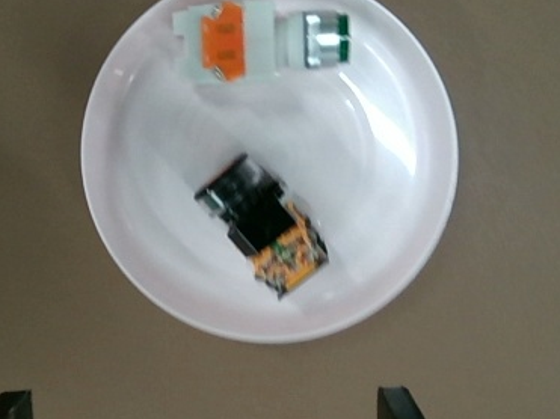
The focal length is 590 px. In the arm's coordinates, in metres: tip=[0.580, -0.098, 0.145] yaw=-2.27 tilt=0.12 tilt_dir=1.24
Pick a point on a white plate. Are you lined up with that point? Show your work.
White plate: at (358, 137)
Where the gripper would land: (248, 266)
Offset right in the image ≈ 0.054 m
Offset up in the image ≈ 0.062 m
Image right, in the arm's axes = (cos(yaw), sin(yaw)) = (cos(-2.27), sin(-2.27)) = (-0.644, -0.765)
Image up, in the arm's axes = (-sin(yaw), cos(yaw)) = (0.765, -0.644)
Move = offset right × image right + offset up × image up = 0.054 × (-0.644, -0.765) + 0.062 × (0.765, -0.644) = (0.013, -0.081) m
New position = tip + move = (0.580, -0.098) + (0.013, -0.081) = (0.593, -0.179) m
Distance to move = √(0.013² + (-0.081)²) = 0.082 m
Lined up (within 0.02 m)? 0.082 ≥ 0.02, so no
